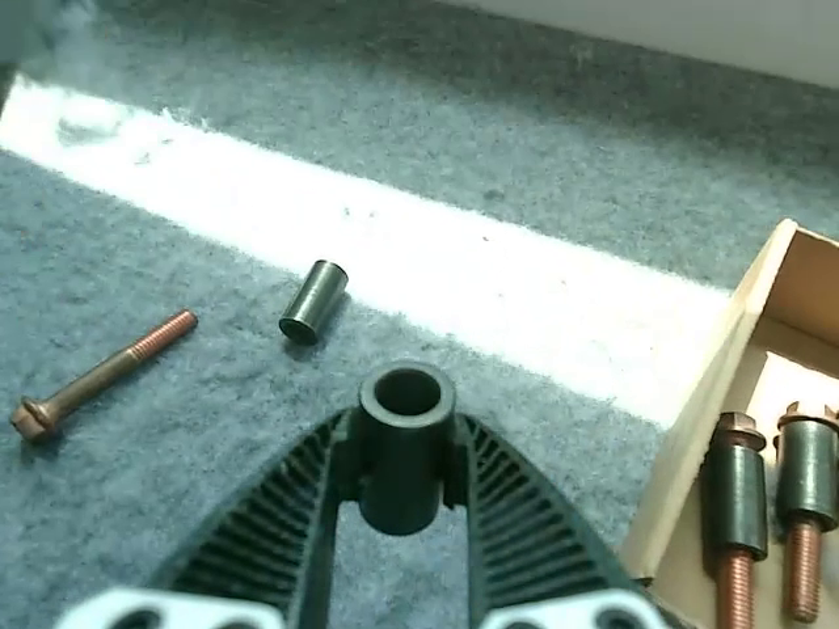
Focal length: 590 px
Give me the longest visible dimension of the loose sleeve seen at (312,302). (Unit: centimetres)

approx. 3.7 centimetres

need width of the loose sleeve seen at (312,302)
(Unit: centimetres)

approx. 1.6 centimetres

Say the depth of the loose sleeve seen at (312,302). (Unit: centimetres)

approx. 24.6 centimetres

Guess how far the loose bolt seen at (104,374) is from the lens. (Unit: centimetres)

approx. 23.2 centimetres

